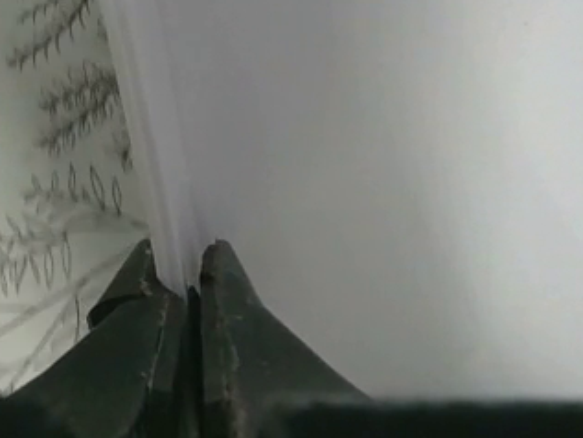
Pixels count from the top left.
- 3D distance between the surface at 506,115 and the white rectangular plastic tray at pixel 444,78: 1.5 cm
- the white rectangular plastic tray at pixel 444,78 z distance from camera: 16.3 cm
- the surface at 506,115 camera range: 16.6 cm
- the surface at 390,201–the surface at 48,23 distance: 8.2 cm
